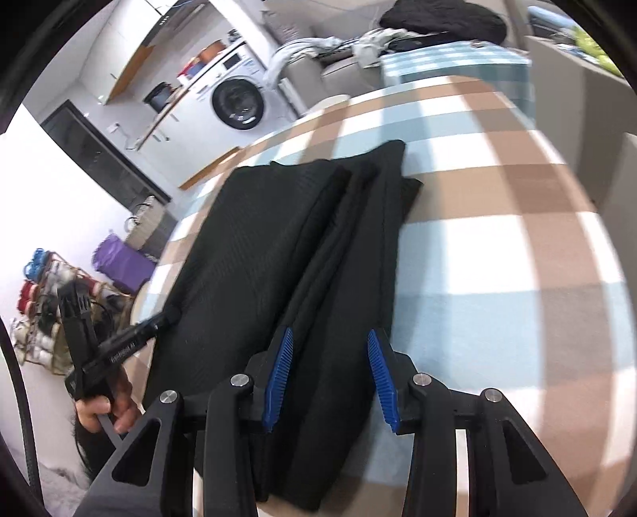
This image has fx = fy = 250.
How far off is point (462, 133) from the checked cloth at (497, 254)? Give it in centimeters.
16.3 cm.
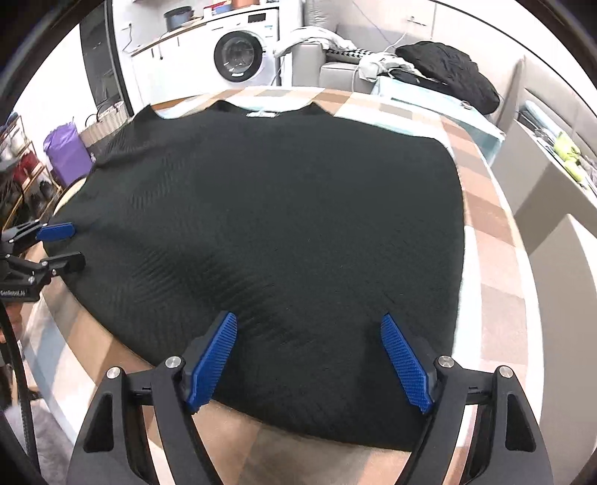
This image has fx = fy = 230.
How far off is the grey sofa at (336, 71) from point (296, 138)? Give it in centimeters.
141.5 cm.
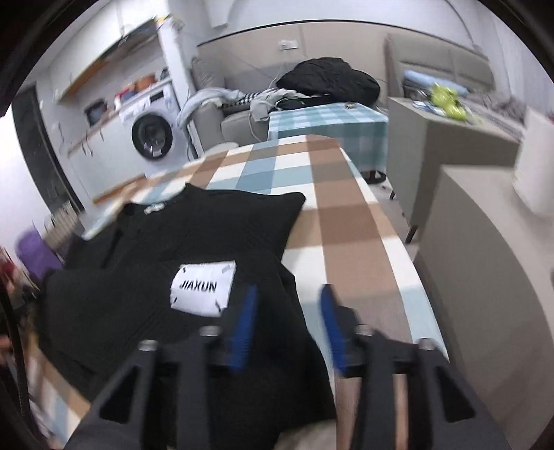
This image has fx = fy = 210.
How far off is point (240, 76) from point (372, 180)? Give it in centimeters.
170.3 cm.
